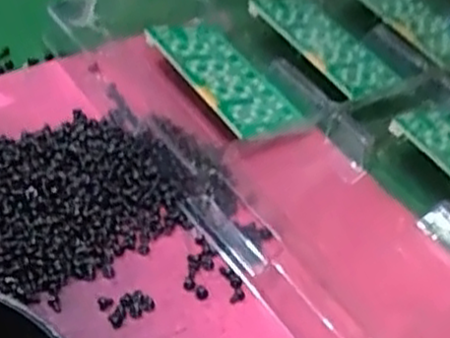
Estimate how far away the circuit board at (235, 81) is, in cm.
39.6
